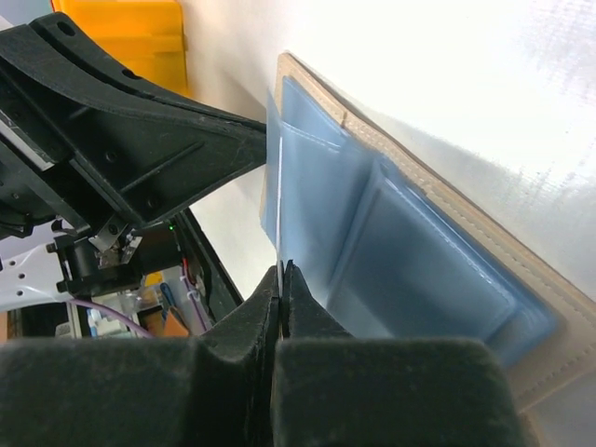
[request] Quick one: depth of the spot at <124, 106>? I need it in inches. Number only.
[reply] 6
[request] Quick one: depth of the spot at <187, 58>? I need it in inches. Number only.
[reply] 11
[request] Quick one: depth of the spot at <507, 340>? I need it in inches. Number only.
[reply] 4
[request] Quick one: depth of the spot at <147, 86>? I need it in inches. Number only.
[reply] 7
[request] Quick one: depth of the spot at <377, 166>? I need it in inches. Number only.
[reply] 5
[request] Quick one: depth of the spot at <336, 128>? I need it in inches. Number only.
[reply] 6
